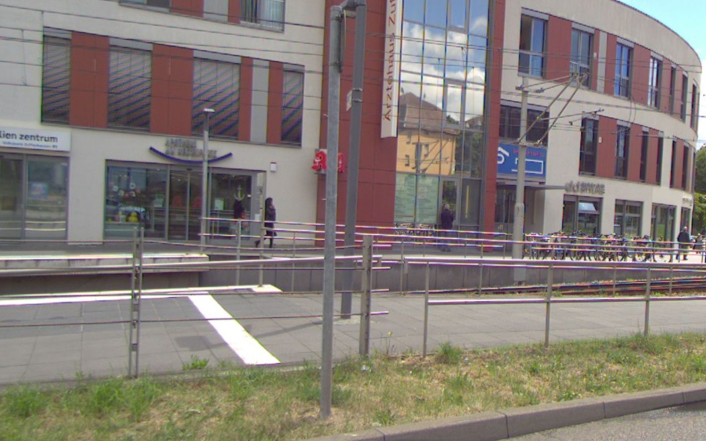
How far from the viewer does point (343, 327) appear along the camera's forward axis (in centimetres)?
730

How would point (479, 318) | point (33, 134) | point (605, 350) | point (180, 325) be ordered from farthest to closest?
1. point (33, 134)
2. point (479, 318)
3. point (180, 325)
4. point (605, 350)

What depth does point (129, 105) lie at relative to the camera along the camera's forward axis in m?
23.5

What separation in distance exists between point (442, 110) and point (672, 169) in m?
19.0

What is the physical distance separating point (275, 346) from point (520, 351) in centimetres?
239

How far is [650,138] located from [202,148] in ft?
85.6

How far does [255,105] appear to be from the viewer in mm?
24852

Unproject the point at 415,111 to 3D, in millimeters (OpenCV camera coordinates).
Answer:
(2573, -4197, 26539)

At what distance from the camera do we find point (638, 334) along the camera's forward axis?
7.26 m

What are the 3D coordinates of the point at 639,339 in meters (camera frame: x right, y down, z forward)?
(3.27, 1.30, 7.23)

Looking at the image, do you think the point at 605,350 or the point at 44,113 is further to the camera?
the point at 44,113

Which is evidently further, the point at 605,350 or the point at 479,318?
the point at 479,318

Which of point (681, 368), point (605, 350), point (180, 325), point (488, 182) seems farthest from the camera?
point (488, 182)

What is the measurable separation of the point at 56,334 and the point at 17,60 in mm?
18000

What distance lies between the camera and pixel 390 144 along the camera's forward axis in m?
25.9

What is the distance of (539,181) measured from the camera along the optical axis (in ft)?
96.1

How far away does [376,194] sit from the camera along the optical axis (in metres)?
25.8

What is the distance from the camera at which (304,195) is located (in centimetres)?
2565

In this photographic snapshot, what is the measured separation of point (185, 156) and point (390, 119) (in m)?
7.38

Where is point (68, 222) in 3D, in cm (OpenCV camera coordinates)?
(-919, 6, 2289)

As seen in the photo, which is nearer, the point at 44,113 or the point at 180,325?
the point at 180,325

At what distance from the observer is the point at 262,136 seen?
82.0 ft

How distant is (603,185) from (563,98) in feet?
16.8
